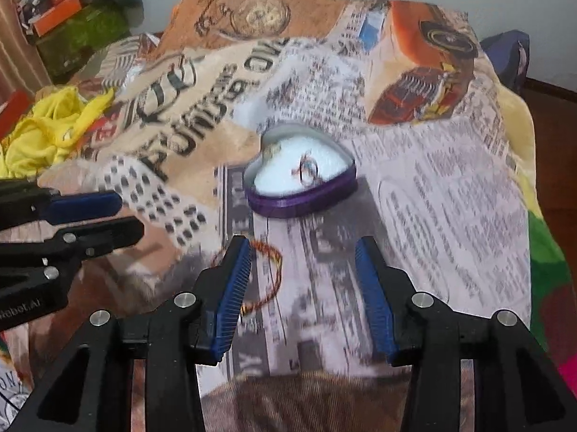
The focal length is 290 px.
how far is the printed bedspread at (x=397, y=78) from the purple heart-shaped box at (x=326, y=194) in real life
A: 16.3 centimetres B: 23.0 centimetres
B
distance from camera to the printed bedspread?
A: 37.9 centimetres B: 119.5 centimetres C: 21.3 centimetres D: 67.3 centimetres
A
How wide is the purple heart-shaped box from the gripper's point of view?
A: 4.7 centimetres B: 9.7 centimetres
B
